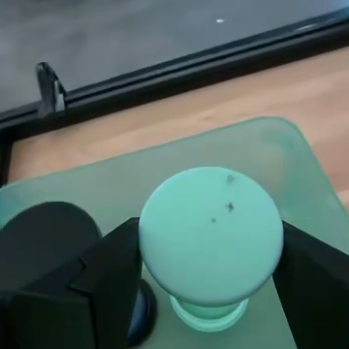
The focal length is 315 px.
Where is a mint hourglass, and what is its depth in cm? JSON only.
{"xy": [211, 237], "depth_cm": 9.4}
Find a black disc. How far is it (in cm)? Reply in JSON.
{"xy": [41, 243], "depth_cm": 11.8}
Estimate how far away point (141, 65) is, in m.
1.774
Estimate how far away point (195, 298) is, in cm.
8.8
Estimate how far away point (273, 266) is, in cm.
8.9
